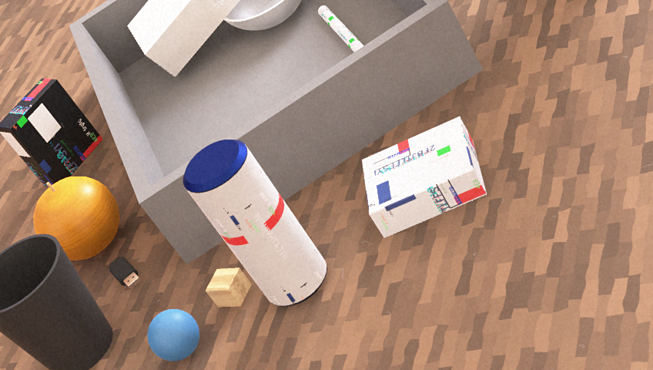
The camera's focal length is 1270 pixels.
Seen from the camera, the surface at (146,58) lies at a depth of 138.6 cm.
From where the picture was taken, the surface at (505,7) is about 112.7 cm away.
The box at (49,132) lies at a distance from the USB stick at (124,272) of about 23.0 cm.
